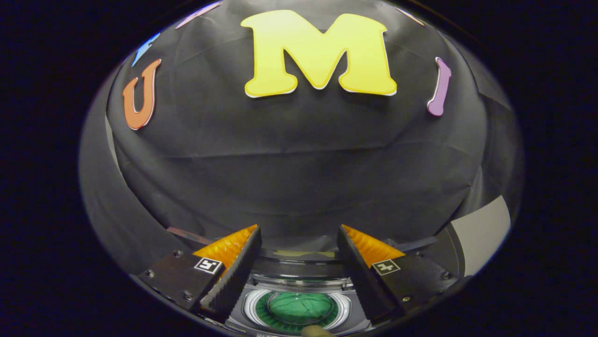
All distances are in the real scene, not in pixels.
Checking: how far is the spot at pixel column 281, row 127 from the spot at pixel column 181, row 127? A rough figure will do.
Approx. 32 centimeters

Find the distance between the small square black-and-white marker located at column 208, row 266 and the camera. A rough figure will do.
Approx. 6 centimeters

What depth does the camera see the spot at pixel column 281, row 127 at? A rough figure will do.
Approx. 36 centimeters

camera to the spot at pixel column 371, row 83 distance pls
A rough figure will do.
Approx. 28 centimeters

